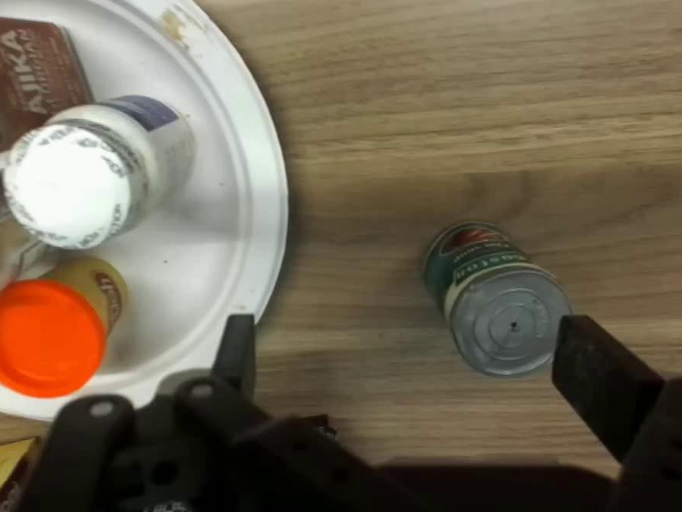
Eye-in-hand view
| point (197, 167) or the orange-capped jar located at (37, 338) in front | The orange-capped jar located at (37, 338) |
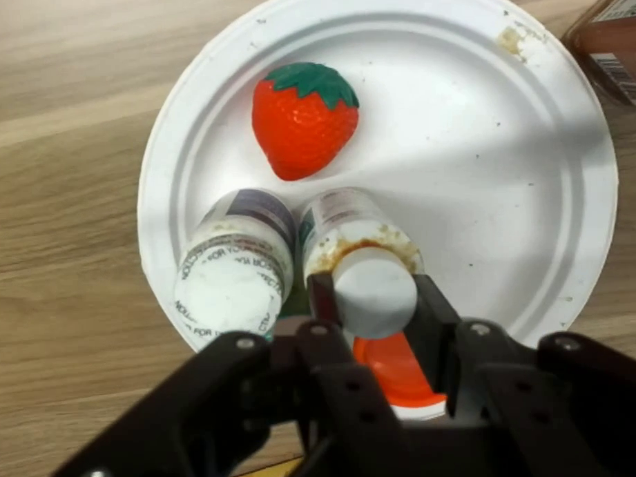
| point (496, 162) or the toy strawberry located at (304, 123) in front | The toy strawberry located at (304, 123) |
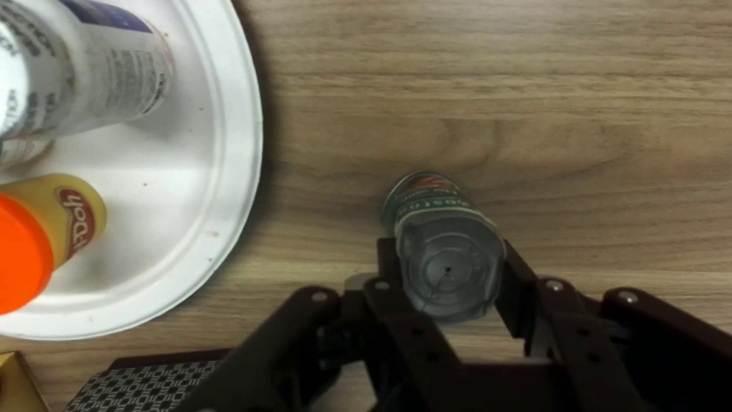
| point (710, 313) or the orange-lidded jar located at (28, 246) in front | The orange-lidded jar located at (28, 246) |
